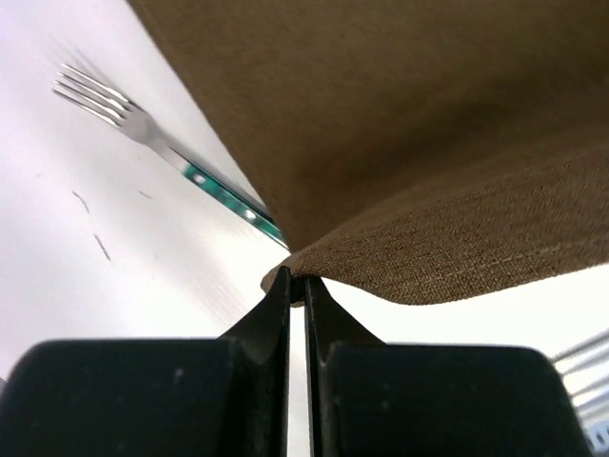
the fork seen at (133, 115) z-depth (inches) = 10.6
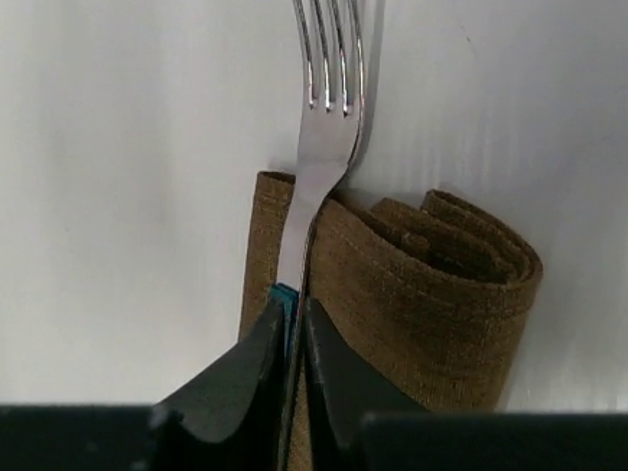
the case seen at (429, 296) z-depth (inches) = 5.3
